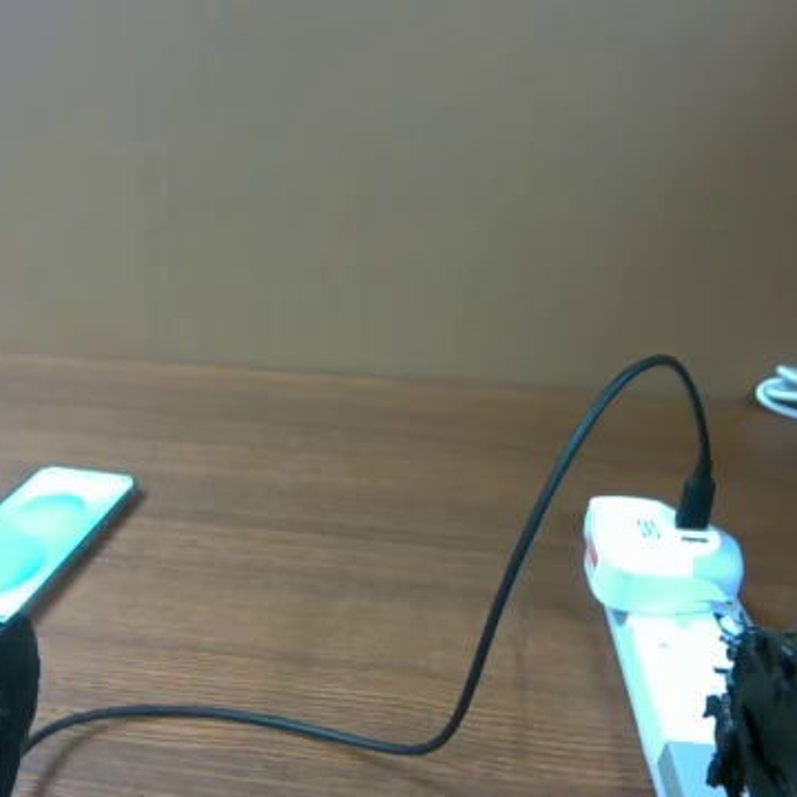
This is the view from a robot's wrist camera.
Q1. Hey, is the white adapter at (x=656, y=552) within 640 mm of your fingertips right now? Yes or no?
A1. Yes

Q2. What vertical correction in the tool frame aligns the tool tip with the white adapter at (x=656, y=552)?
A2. 135 mm down

